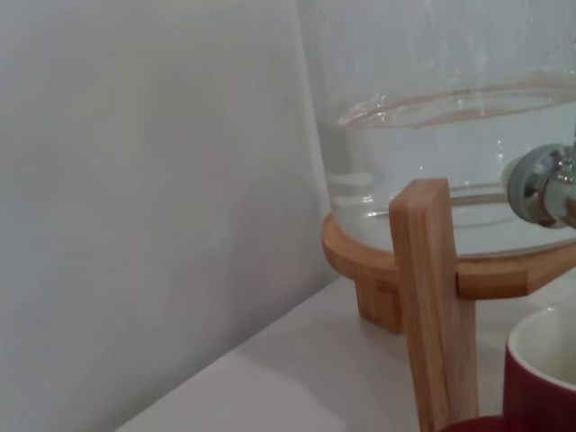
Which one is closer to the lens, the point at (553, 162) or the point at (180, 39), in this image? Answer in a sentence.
The point at (553, 162) is nearer the lens.

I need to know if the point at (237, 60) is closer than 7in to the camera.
no

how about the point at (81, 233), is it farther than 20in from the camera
no

